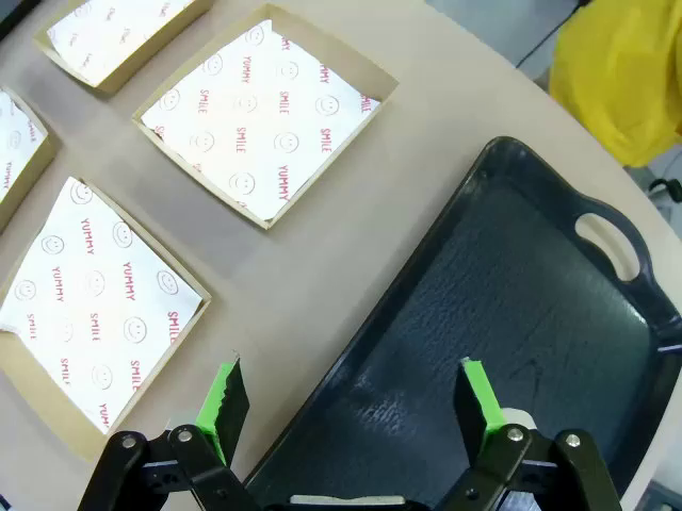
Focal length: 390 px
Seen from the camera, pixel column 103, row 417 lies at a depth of 0.22 m.
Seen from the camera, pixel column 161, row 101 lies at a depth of 0.26 m.
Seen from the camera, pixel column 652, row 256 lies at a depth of 0.30 m.
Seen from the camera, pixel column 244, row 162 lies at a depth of 0.26 m.
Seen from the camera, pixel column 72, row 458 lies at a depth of 0.21 m.
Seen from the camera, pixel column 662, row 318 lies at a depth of 0.28 m.
